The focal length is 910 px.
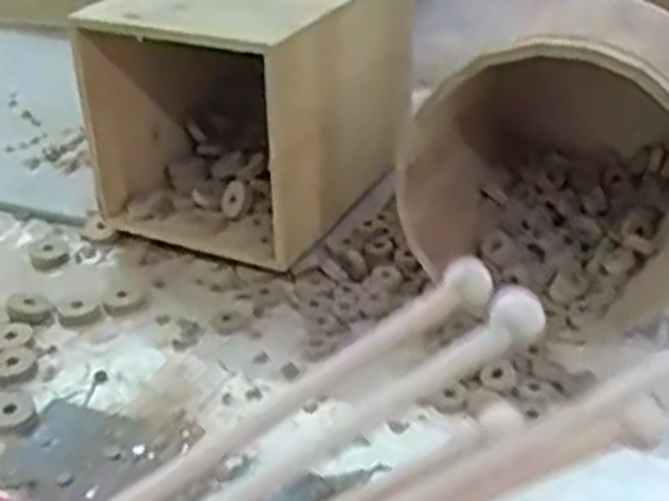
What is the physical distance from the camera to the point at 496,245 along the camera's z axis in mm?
744

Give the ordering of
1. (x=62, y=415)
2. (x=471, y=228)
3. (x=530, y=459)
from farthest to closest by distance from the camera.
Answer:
1. (x=471, y=228)
2. (x=62, y=415)
3. (x=530, y=459)

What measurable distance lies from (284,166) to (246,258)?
9.3 cm

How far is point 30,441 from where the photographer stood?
0.645 m

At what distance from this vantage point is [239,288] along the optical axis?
2.535 ft

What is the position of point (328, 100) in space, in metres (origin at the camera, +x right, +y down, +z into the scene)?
(-0.005, -0.125, 0.760)

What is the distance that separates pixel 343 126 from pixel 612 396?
496 mm

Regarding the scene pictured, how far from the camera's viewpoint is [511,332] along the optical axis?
0.330m

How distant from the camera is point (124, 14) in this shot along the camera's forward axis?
74.3cm

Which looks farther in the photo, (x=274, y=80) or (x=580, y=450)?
(x=274, y=80)

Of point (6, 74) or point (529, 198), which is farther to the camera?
point (6, 74)

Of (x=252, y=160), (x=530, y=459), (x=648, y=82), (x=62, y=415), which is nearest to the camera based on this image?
(x=530, y=459)

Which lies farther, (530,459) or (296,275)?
(296,275)

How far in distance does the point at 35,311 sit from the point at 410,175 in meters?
0.324

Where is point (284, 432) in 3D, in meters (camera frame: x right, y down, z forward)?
(-0.034, 0.124, 0.617)

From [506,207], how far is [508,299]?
47.2cm

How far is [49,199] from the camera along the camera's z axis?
91.8 cm

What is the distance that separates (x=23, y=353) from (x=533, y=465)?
0.488m

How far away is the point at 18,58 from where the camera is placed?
109.5 centimetres

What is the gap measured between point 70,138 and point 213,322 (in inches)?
14.50

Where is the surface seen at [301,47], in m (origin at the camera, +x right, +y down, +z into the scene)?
(-0.026, -0.156, 0.703)

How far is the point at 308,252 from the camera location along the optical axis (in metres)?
0.794

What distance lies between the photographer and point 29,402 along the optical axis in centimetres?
66.9
